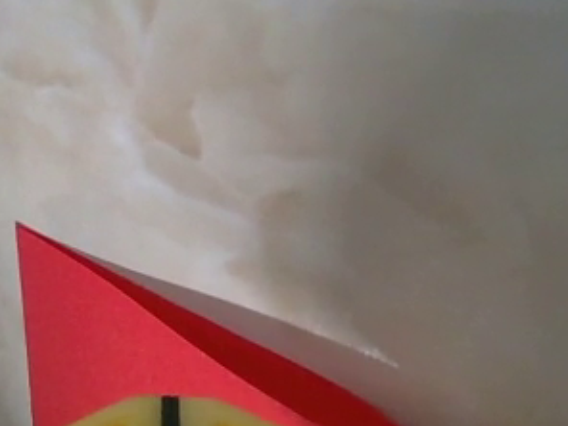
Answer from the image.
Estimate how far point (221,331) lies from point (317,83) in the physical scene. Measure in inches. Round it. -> The distance separating point (317,83) and point (221,331) is roughly 2 inches.
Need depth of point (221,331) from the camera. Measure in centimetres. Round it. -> The distance between the lens and point (221,331) is 12 centimetres.
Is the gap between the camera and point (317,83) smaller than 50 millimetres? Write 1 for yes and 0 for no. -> 0
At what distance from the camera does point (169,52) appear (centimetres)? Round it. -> Point (169,52) appears at a camera distance of 11 centimetres.
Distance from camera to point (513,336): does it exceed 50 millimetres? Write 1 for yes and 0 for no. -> 1
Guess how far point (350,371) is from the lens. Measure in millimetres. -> The estimated depth of point (350,371) from the camera is 106 millimetres.
